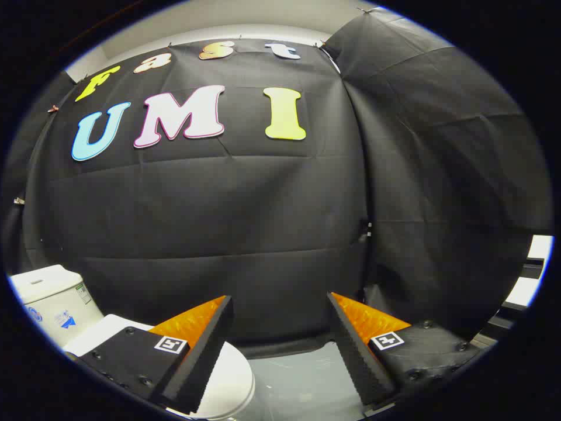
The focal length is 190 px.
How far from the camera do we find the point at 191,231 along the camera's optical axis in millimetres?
575

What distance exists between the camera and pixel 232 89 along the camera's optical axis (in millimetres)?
645

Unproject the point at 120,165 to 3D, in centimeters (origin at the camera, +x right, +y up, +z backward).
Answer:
(-60.2, 20.5, -51.3)

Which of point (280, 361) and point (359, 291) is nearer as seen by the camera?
point (280, 361)

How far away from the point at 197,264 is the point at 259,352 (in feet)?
1.66

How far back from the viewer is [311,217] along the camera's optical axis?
691 millimetres

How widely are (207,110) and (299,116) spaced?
1.242 feet

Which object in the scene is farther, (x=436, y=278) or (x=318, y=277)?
(x=318, y=277)

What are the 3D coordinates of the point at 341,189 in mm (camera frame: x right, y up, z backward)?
(244, 99, -736)

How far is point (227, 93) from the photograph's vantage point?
63.8 cm

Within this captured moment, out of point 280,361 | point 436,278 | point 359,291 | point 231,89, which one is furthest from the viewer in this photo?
point 359,291

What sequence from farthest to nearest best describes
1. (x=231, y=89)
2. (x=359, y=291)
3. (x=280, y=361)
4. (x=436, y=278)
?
(x=359, y=291) > (x=231, y=89) > (x=280, y=361) > (x=436, y=278)

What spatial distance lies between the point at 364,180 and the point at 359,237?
0.927 feet

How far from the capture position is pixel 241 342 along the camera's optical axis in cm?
57.6

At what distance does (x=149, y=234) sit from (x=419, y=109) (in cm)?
108.6

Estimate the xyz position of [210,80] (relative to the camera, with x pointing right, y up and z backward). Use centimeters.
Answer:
(-30.7, 66.9, -62.2)

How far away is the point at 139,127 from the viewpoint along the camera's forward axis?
0.54m

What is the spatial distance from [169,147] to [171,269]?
1.613ft

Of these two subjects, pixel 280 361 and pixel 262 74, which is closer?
pixel 280 361

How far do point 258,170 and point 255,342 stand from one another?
30.32 inches

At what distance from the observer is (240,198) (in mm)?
628

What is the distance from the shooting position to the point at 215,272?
22.91 inches

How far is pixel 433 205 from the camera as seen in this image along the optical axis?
0.49 metres
